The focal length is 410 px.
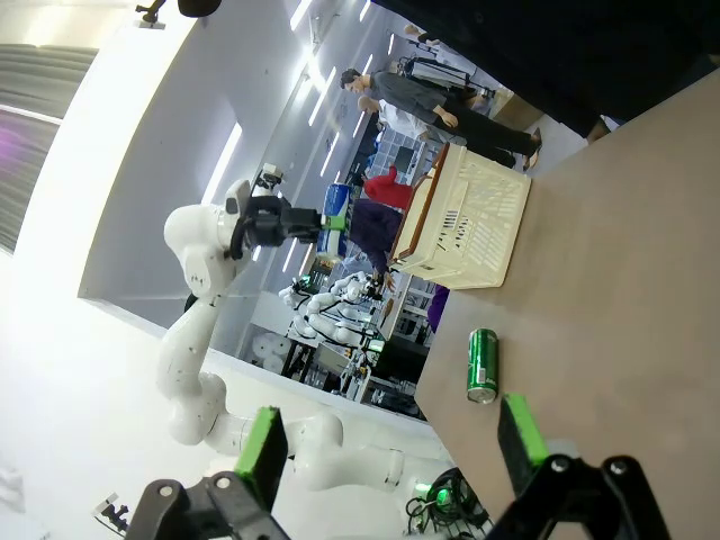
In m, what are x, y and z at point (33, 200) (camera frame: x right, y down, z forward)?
(-1.555, -0.406, 1.556)

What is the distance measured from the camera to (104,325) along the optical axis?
55.95 inches

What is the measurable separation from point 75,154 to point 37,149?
2.532 feet

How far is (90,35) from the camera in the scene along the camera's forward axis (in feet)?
6.710

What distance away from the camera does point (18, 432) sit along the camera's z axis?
4.316 ft

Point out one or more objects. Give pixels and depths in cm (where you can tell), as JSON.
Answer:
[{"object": "green can", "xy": [483, 363]}, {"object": "basket", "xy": [468, 219], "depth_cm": 74.9}]

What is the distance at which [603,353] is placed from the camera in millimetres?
422

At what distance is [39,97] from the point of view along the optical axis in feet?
6.564

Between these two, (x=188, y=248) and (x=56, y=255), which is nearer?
(x=188, y=248)

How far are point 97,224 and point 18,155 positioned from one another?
4.108 ft

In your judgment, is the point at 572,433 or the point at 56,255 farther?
the point at 56,255

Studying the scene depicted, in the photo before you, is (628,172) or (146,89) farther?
(146,89)

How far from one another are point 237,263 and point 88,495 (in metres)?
1.393

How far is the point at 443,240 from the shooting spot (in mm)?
749

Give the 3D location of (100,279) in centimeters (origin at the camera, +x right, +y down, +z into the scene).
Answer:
(-118.9, -1.9, 171.6)

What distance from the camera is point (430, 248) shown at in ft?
2.443

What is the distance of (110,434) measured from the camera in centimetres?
133.8

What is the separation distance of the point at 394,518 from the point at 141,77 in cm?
224.9
